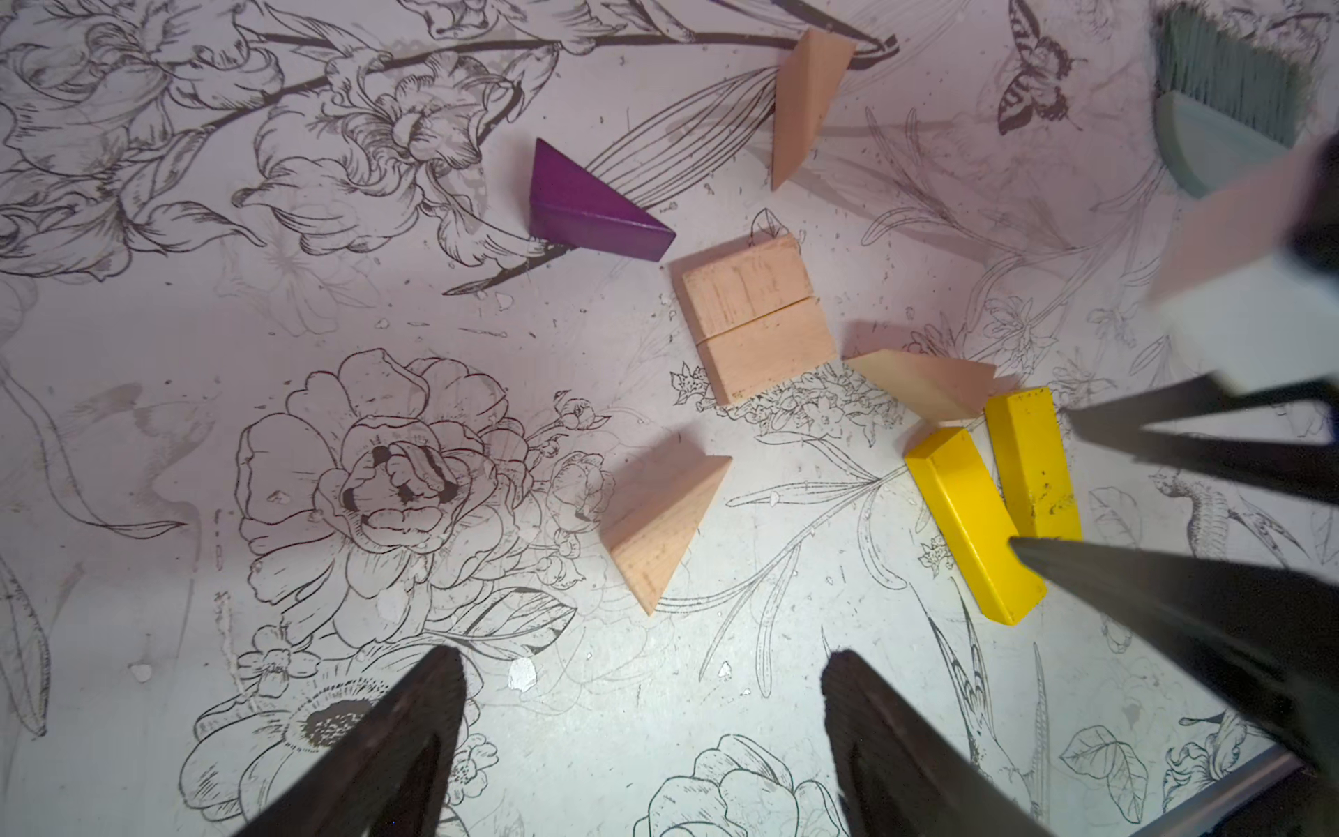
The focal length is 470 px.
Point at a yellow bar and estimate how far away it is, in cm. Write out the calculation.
Location: (946, 466)
Edges: (930, 435), (1023, 617)
Size in the image = sqrt((1023 - 930)^2 + (617 - 435)^2) = 204 px
Actual size: about 9.7 cm
Depth = focal length * actual size / size in the image = 470 * 9.7 / 204 = 22.3 cm
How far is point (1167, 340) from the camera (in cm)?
29.7
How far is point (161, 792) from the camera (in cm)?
16.0
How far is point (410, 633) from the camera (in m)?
0.182
